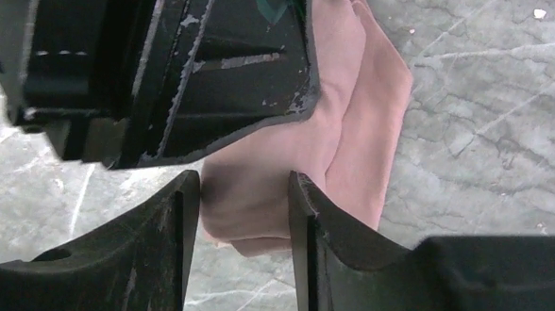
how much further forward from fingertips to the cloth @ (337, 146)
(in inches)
0.6in
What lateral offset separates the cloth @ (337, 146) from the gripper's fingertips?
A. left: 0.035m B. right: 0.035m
B.
